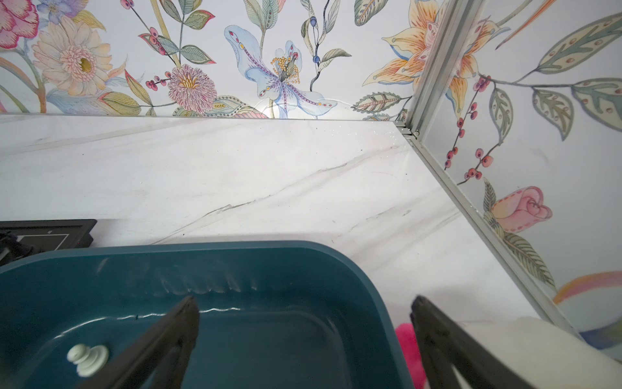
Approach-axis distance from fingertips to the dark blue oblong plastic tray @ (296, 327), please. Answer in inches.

Roughly 1.7 inches.

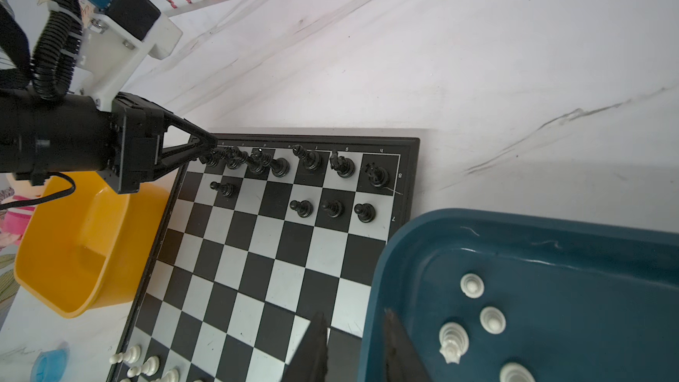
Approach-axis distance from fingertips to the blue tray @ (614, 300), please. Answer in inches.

Roughly 2.0 inches.

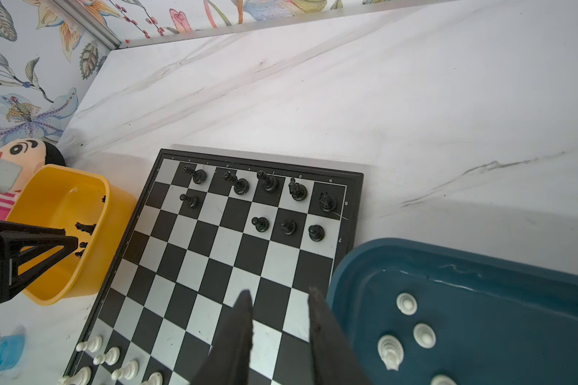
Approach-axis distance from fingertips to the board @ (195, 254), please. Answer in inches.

Roughly 6.3 inches.

